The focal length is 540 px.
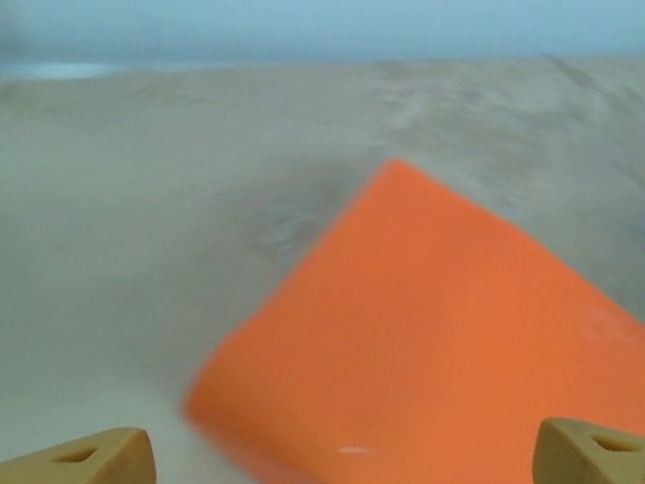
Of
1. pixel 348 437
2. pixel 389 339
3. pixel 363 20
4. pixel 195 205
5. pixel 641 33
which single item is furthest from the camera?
pixel 641 33

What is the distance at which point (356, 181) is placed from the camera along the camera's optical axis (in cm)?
35.0

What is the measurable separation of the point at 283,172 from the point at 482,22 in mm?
248

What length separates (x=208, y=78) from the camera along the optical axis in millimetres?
375

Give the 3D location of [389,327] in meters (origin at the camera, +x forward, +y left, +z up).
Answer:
(0.214, -0.027, -0.034)

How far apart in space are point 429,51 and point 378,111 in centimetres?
12.3

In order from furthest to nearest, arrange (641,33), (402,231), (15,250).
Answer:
(641,33), (15,250), (402,231)

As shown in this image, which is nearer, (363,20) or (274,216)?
(274,216)

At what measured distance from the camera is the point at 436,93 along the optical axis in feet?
1.370

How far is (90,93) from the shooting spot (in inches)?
13.60

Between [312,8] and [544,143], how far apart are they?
206mm

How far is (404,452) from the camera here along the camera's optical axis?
0.621 feet

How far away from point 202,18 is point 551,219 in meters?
0.287

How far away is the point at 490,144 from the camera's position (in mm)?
398

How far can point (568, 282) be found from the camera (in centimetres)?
24.0

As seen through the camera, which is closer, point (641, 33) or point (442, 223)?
point (442, 223)

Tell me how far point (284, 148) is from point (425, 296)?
0.169 metres

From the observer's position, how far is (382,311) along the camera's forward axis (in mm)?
217

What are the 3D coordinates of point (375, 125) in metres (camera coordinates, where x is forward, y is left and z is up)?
(0.384, -0.038, 0.083)

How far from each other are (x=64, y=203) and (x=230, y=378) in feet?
0.535

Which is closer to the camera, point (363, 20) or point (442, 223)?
point (442, 223)

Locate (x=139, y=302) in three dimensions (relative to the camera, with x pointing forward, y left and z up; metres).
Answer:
(0.275, 0.093, -0.031)

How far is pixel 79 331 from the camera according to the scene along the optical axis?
26.1cm
